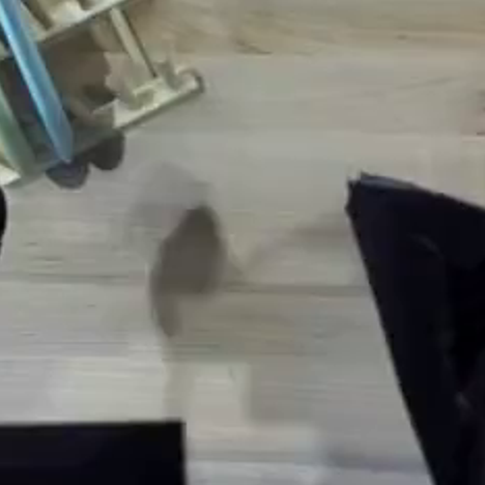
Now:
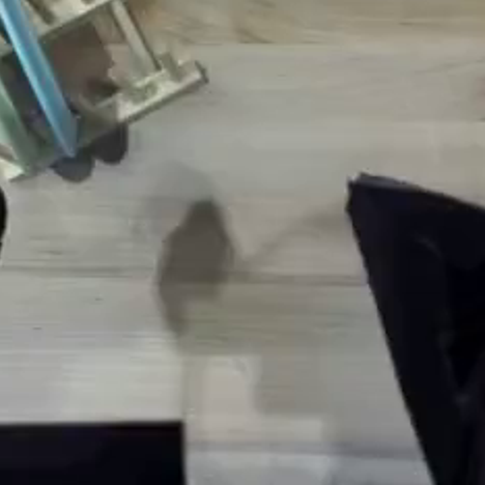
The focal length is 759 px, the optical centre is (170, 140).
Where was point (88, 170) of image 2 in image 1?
[82, 177]
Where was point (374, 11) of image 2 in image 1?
[370, 24]
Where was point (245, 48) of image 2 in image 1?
[242, 58]
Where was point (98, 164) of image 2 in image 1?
[93, 171]
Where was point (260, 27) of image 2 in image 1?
[256, 38]
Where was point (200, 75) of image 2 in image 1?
[196, 84]
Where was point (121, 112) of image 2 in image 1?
[117, 119]
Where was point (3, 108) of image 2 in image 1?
[0, 113]
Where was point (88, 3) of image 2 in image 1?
[86, 10]
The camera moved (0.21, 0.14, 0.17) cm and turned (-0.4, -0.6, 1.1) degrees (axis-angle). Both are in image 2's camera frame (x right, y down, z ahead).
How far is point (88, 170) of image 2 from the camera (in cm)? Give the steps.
Match in image 1: (82, 177)
Lens distortion: small
With the camera's turn undone = (82, 177) rotated by (0.4, 0.6, -1.1) degrees = (91, 173)
Parallax in x = 91 − 88 = 3 px, too small to triangulate
Estimated depth ≈ 44.1 cm
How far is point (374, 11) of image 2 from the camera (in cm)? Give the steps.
Match in image 1: (370, 24)
Lens distortion: small
With the camera's turn undone = (370, 24) rotated by (0.4, 0.6, -1.1) degrees = (376, 14)
Parallax in y = 14 − 11 = 3 px, too small to triangulate
Estimated depth ≈ 43.4 cm
